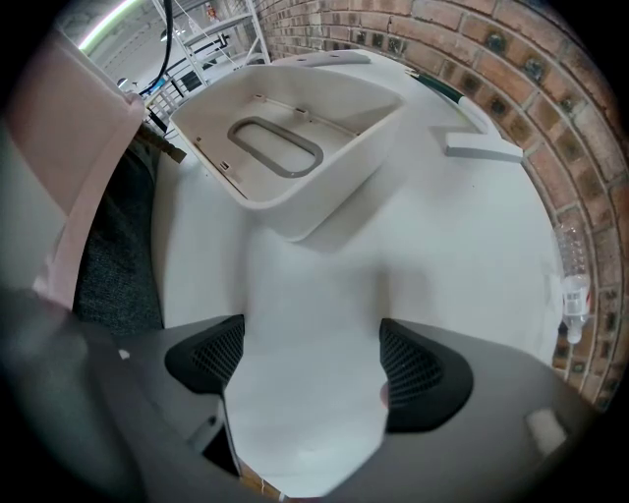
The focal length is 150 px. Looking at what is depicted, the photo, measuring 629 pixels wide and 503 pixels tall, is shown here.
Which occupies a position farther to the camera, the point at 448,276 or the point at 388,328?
the point at 448,276

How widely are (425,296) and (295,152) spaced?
176 mm

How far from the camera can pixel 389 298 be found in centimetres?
10.4

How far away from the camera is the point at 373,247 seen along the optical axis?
0.112 m

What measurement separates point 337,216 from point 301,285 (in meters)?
0.062

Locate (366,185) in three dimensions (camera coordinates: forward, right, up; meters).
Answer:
(0.122, 0.045, 0.057)

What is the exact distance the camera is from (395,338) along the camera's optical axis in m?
0.065

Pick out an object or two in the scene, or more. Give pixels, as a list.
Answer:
- box (314, 200)
- desk (463, 256)

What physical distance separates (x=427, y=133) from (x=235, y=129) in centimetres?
24.3

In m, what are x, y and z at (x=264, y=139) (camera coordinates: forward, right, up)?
(0.138, -0.056, 0.123)

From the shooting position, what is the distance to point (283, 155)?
0.433 feet

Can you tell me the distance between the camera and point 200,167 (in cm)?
13.9

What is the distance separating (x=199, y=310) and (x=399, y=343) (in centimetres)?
15.6

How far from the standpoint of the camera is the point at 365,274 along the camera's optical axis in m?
0.109

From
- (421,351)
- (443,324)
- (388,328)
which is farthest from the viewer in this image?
(443,324)

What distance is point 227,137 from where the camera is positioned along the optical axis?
0.459 feet

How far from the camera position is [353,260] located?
11.1cm

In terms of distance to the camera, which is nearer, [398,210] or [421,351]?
[421,351]
